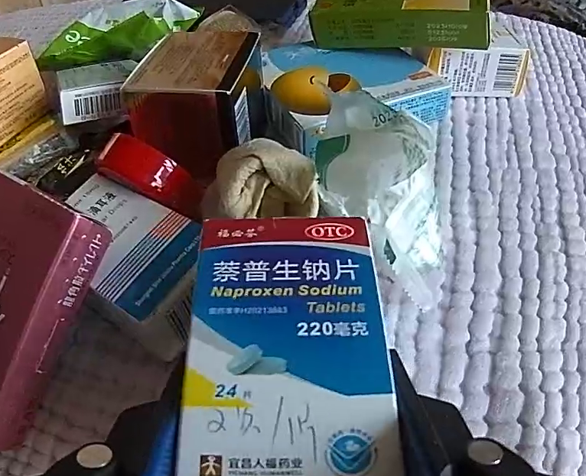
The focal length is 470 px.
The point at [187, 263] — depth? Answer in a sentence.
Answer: Seen from the camera, the point at [187, 263] lies at a depth of 5.9 in.
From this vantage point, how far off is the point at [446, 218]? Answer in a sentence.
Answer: The camera depth at the point at [446, 218] is 7.7 in.
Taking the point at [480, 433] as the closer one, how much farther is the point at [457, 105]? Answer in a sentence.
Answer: The difference in camera distance, the point at [457, 105] minus the point at [480, 433], is 4.6 in.
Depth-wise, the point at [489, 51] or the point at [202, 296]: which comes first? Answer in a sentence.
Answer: In this photo, of the point at [489, 51] and the point at [202, 296], the one closer to the camera is the point at [202, 296].
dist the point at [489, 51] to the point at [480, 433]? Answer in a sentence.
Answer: Going straight from the point at [489, 51] to the point at [480, 433] covers 7.8 in.
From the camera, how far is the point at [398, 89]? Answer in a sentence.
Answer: The range from the camera to the point at [398, 89] is 8.7 in.
